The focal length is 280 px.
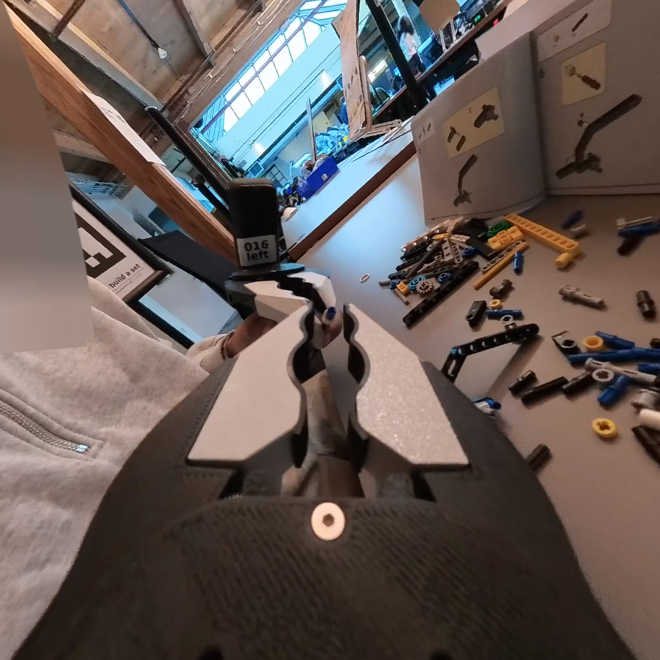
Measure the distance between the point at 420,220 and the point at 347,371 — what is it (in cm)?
28.7

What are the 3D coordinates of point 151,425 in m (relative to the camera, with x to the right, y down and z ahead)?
(-0.151, 0.080, 0.233)

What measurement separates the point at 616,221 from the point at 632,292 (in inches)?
2.98

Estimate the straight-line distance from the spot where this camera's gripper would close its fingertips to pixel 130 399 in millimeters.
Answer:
204

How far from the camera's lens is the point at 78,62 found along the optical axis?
3.121 m

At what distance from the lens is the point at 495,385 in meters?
0.173

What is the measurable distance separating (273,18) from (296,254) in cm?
635.0

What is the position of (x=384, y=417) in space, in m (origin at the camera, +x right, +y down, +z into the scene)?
(0.015, 0.023, 0.074)

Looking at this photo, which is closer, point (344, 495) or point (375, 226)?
point (344, 495)

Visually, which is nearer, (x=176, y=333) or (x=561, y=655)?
(x=561, y=655)

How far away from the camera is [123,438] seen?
0.206 m

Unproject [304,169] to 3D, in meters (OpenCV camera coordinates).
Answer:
(-0.198, -1.257, 2.165)

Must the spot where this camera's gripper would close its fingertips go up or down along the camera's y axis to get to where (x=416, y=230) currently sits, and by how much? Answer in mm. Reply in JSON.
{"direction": "up", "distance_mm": 136}

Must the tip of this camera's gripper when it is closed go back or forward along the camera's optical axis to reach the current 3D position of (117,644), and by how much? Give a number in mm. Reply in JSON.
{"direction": "back", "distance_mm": 115}

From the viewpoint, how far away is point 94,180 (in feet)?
14.811

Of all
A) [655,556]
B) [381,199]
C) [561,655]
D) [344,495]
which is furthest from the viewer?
[381,199]

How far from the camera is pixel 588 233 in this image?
205 mm

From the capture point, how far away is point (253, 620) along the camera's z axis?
3.9 cm

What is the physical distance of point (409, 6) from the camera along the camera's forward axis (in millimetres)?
4100

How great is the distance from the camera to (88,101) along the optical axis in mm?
1468

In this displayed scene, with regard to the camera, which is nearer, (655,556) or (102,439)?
(655,556)

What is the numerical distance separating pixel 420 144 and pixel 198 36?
5778 millimetres

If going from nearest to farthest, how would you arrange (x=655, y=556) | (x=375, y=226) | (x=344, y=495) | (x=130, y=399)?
1. (x=655, y=556)
2. (x=344, y=495)
3. (x=130, y=399)
4. (x=375, y=226)

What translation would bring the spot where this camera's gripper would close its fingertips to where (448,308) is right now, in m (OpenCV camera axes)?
(0.108, -0.005, 0.098)

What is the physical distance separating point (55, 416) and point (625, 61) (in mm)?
430

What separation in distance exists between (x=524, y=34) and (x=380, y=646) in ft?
1.141

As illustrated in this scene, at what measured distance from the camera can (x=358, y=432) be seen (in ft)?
0.236
